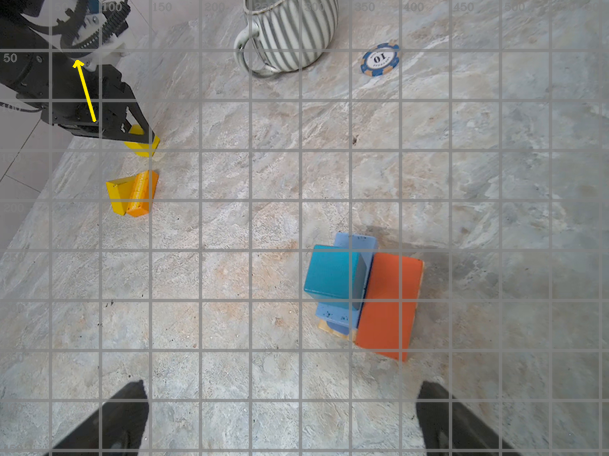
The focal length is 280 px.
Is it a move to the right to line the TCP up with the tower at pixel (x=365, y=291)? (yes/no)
yes
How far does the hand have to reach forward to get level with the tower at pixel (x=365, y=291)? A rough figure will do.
0.09 metres
